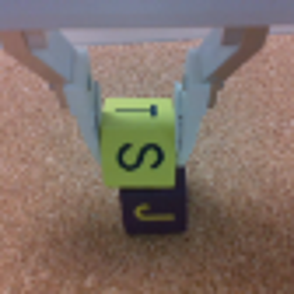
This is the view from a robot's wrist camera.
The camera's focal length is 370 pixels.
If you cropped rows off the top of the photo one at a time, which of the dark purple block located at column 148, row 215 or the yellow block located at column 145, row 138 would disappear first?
The yellow block
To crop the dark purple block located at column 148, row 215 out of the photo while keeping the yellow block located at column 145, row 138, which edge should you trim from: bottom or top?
Bottom
